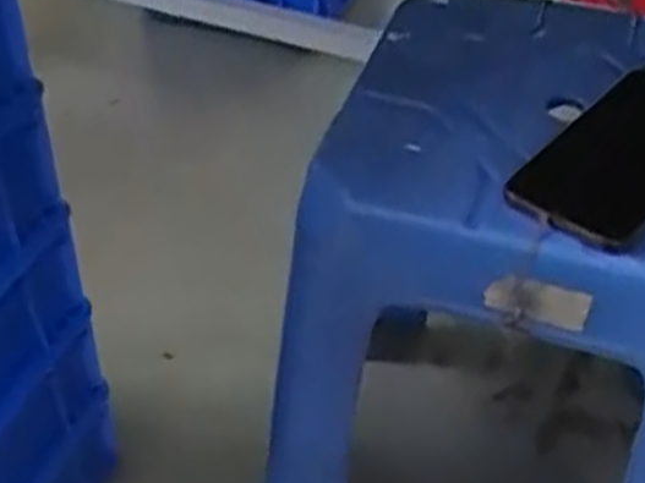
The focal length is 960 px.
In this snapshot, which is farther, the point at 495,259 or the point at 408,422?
the point at 408,422

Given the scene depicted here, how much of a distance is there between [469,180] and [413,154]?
1.44 inches

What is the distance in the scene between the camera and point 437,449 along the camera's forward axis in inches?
37.29

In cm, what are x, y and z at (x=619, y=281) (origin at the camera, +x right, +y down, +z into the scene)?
(15.5, 2.1, 49.6)

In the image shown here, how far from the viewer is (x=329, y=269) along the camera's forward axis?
57.3 cm

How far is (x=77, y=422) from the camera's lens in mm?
788

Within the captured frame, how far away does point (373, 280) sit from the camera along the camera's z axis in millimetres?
555

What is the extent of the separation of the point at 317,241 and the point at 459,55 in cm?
15.5

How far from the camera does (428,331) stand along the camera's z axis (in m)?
1.009

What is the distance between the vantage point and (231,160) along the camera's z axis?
1016mm

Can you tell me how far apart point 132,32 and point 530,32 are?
639 millimetres

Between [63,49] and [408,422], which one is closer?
[408,422]

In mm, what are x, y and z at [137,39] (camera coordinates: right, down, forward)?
(-220, -240, 1170)

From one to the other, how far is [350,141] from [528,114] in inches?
4.61

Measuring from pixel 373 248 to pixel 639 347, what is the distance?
0.155 m

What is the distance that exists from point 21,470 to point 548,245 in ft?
1.462

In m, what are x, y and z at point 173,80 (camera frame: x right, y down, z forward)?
(-0.187, -0.202, 1.227)

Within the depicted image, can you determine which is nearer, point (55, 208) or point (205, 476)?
point (55, 208)

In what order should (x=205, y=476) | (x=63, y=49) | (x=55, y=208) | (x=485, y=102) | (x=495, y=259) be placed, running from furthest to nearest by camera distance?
(x=63, y=49) > (x=205, y=476) > (x=55, y=208) > (x=485, y=102) > (x=495, y=259)

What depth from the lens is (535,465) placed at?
91.4cm

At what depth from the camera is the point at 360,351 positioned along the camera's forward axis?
597 mm

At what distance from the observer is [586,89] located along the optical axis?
625 mm

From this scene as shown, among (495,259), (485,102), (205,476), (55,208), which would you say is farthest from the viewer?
(205,476)
